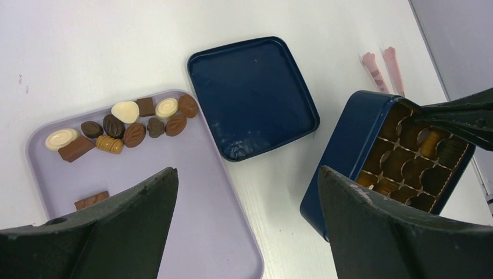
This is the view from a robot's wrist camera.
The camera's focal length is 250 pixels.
- the brown bar at (71, 152) offset left or right of the fingertips (centimeters): left by 22
- the lilac tray at (211, 250) offset left or right of the fingertips (centimeters): left by 5
- the dark blue lid at (254, 97) offset left or right of the fingertips (centimeters): right by 1
- the brown bar at (71, 152) distance from viewpoint (centimeters): 31
- the lilac tray at (211, 250) along-axis offset from fingertips (centimeters): 2
